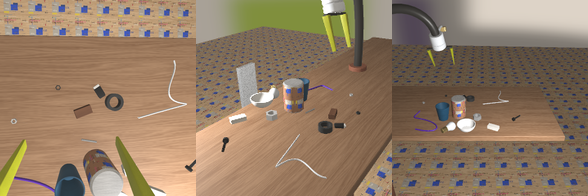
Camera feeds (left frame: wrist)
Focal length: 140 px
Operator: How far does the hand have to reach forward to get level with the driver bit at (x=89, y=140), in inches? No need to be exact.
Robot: about 8 inches
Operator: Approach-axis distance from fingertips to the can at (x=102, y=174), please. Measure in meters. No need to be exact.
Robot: about 0.08 meters
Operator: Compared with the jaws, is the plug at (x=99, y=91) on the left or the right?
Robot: right
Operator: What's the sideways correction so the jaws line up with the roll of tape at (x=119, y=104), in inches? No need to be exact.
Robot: right 5 inches
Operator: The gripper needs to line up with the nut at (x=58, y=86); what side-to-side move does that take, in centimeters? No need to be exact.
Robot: left 4 centimeters
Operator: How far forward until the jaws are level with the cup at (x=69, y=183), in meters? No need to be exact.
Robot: about 0.14 meters
